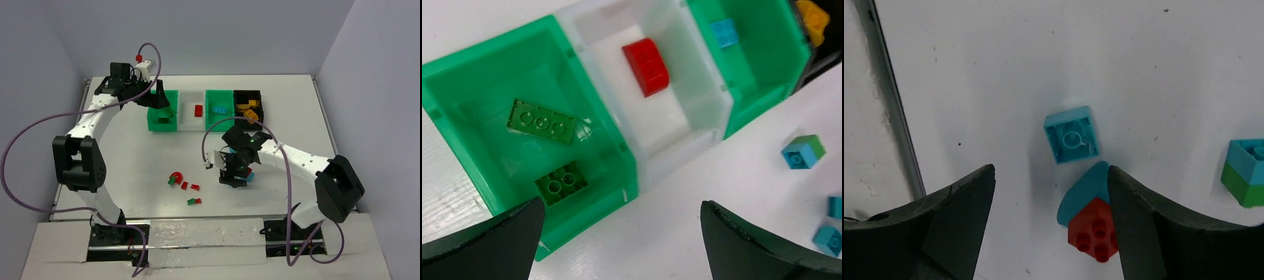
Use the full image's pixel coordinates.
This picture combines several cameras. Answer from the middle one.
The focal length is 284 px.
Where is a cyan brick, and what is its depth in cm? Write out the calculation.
Pixel: (725, 31)
Edge pixels: (720, 20), (729, 45)
Size in pixels = √((729 − 720)² + (45 − 20)²) = 27 px
Actual size ≈ 3.3 cm
Distance from the camera = focal length × actual size / size in pixels = 284 × 3.3 / 27 = 34.7 cm
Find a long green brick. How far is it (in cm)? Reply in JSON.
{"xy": [541, 120], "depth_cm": 29.1}
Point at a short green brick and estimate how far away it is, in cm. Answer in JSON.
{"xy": [561, 182], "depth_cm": 28.7}
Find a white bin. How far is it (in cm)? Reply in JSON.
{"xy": [681, 143], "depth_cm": 31.5}
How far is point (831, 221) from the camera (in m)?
0.428
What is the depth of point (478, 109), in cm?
27.8
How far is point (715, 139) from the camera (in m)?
0.321
